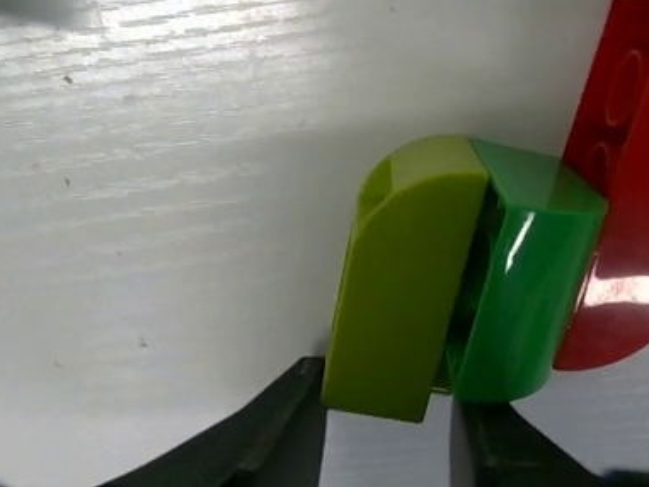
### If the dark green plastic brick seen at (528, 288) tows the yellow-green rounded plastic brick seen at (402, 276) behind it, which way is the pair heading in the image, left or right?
right

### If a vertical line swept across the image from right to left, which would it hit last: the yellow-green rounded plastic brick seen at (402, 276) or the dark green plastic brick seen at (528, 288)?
the yellow-green rounded plastic brick

